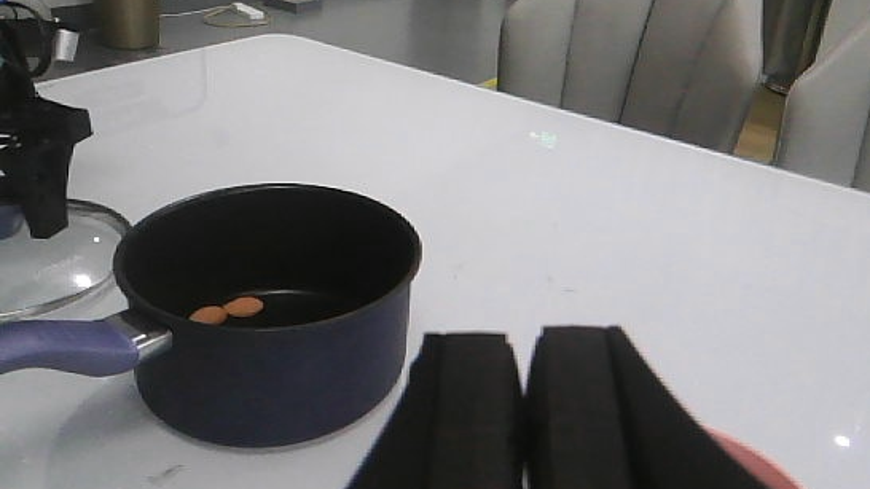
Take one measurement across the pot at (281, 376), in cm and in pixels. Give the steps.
Actual span: about 15.7 cm
Edge pixels: (187, 433), (227, 190)
Apparent span = sqrt((227 - 187)^2 + (433 - 190)^2) = 246 px
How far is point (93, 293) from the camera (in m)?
0.545
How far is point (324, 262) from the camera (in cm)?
56.1
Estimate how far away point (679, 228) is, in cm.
74.0
